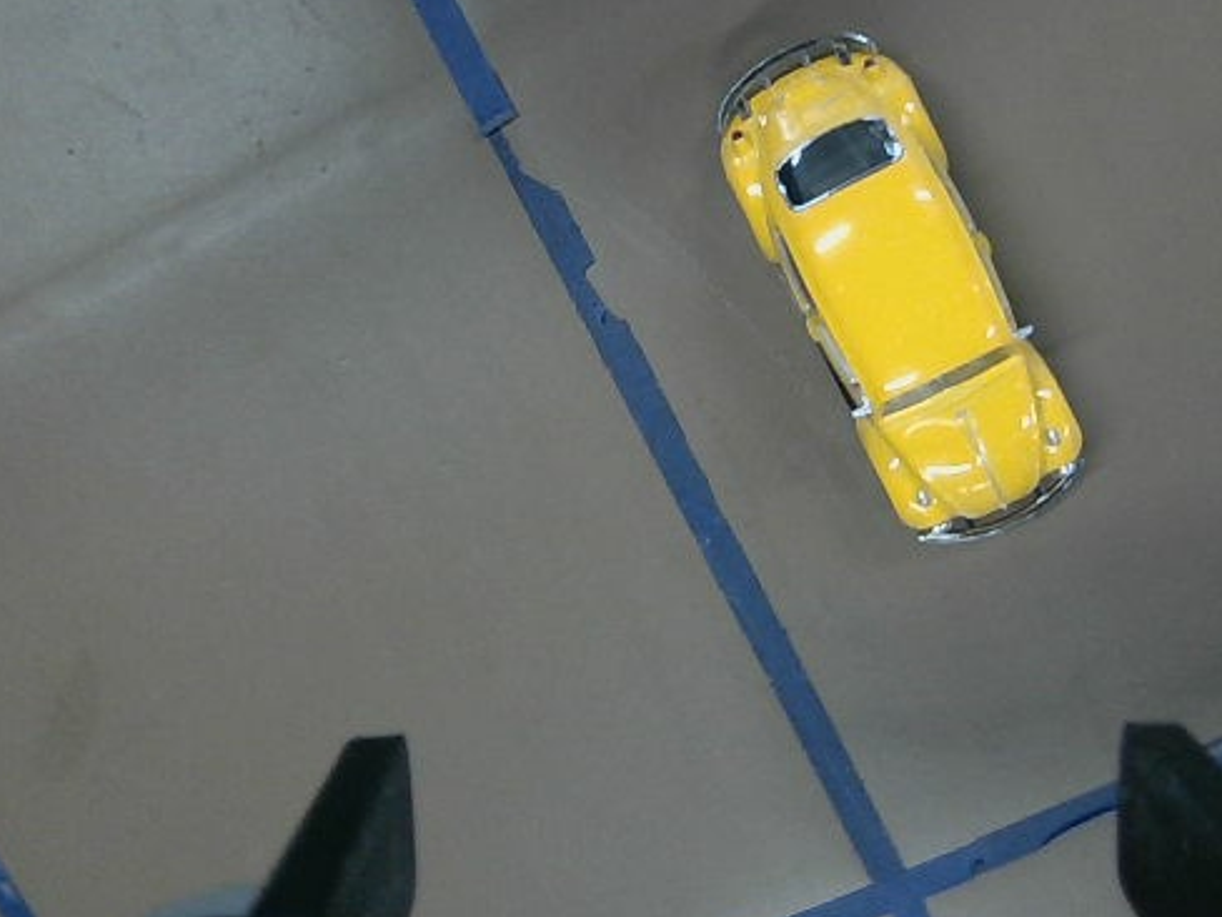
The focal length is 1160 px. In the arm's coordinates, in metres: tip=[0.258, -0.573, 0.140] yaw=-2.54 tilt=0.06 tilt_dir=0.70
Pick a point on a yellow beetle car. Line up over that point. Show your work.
Yellow beetle car: at (835, 164)
Going straight down, the gripper lands at: (753, 492)
Error right in the picture ~ 0.019 m
Error up in the picture ~ 0.084 m
Picture right, in the arm's axes = (cos(yaw), sin(yaw)) = (cos(-2.54), sin(-2.54)) = (-0.824, -0.566)
Picture up, in the arm's axes = (-sin(yaw), cos(yaw)) = (0.566, -0.824)
Move = error right * picture right + error up * picture up = 0.019 * (-0.824, -0.566) + 0.084 * (0.566, -0.824) = (0.032, -0.080) m
Target = tip + move = (0.258, -0.573) + (0.032, -0.080) = (0.290, -0.653) m
Length of the move = sqrt(0.032**2 + (-0.080)**2) = 0.086 m
Lined up before the move (within 0.02 m)? 0.086 >= 0.02, so no
